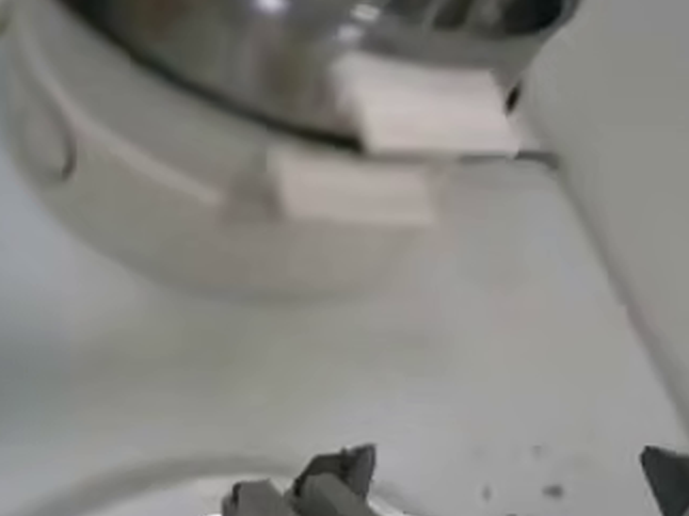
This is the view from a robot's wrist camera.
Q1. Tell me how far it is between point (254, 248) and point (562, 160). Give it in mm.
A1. Roughly 283 mm.

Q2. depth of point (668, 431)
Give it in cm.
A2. Roughly 45.5 cm.

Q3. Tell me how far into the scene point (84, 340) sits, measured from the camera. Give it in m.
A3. Roughly 0.378 m.

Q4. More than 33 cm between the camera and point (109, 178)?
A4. Yes.

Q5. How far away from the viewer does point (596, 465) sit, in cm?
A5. Roughly 42.5 cm.

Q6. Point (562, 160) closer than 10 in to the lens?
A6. No.

